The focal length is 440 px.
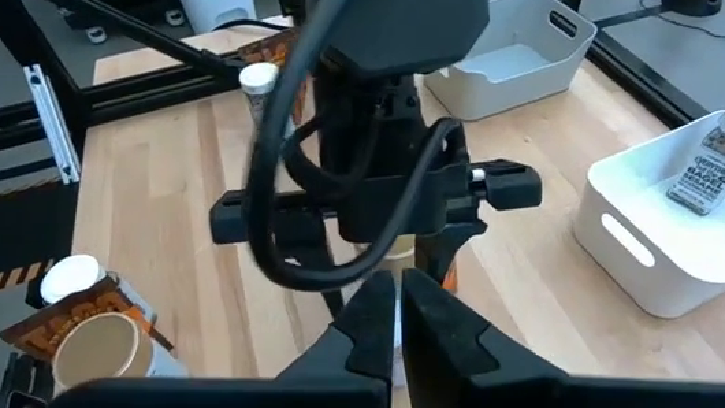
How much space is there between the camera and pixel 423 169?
181 mm

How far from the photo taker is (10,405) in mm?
338

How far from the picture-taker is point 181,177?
554mm

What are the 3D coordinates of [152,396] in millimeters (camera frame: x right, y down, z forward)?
(-17, 15, 35)

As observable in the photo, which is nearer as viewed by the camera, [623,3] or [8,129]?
[8,129]

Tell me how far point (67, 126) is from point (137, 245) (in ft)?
0.82

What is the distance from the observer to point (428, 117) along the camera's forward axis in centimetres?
59.3

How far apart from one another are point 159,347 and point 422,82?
48.3cm

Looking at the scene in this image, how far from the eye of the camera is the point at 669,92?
0.56 meters

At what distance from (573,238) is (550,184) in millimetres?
75

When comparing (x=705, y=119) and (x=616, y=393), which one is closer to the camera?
(x=616, y=393)

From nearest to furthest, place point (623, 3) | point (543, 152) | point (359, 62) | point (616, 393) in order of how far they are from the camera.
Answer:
point (616, 393) < point (359, 62) < point (543, 152) < point (623, 3)

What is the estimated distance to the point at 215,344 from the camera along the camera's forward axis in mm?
410

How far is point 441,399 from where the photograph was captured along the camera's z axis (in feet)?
0.22

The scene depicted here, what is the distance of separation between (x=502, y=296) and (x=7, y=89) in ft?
8.93

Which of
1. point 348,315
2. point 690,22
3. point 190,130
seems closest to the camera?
point 348,315

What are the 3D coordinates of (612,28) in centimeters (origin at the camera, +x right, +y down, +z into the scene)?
(125.0, -88.2, 224.8)

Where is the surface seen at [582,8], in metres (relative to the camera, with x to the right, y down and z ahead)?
(1.167, -1.039, 2.386)

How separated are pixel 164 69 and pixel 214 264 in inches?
14.62

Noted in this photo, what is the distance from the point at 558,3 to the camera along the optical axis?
0.60 m

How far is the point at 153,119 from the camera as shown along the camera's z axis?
63.4 cm

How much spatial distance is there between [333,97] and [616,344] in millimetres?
342

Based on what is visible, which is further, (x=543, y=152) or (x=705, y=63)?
(x=705, y=63)
